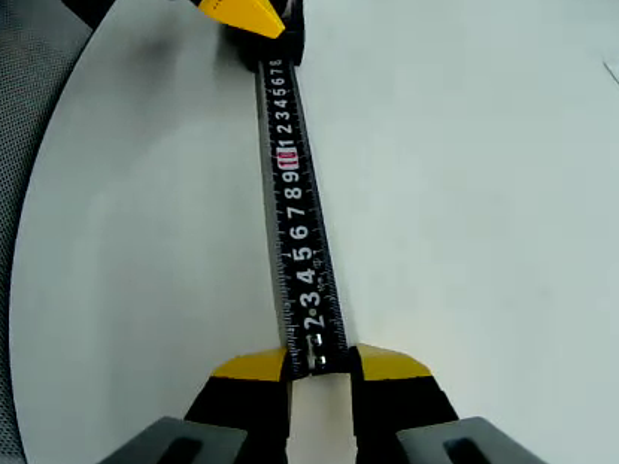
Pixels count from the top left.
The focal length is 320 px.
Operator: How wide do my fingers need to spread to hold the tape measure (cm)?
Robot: 2.2
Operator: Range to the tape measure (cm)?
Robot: 11.9
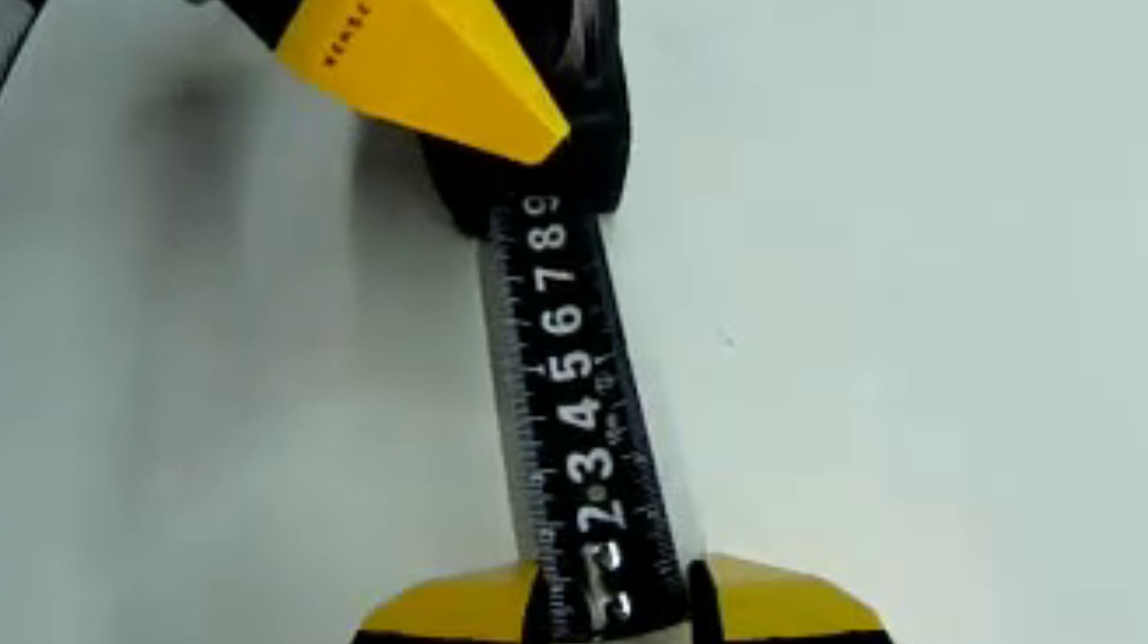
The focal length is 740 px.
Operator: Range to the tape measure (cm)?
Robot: 12.6
